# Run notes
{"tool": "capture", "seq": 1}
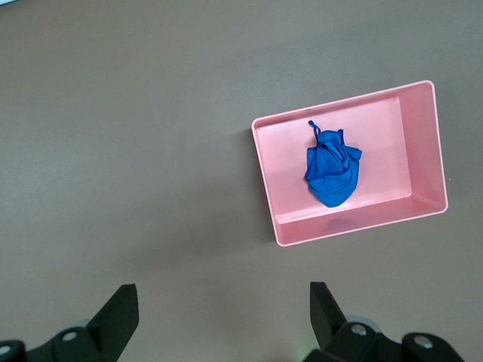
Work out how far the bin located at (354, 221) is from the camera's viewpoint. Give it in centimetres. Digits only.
58.4
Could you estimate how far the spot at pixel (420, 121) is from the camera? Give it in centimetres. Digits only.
54.8
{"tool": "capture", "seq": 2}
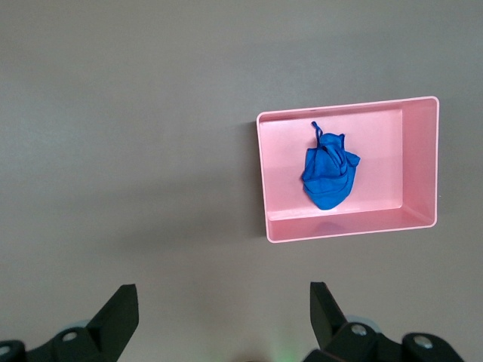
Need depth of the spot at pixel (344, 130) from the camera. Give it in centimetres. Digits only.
61.0
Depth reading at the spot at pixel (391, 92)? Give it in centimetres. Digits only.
59.5
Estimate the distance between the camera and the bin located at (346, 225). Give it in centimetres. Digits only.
59.2
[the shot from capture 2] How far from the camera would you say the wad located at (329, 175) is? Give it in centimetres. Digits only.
60.0
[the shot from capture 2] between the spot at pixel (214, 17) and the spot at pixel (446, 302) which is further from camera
spot at pixel (446, 302)
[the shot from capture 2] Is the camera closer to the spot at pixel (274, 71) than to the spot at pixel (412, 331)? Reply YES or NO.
YES
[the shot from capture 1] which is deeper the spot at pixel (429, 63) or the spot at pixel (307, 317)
spot at pixel (307, 317)
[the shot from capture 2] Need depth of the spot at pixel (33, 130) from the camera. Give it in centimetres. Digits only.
60.6
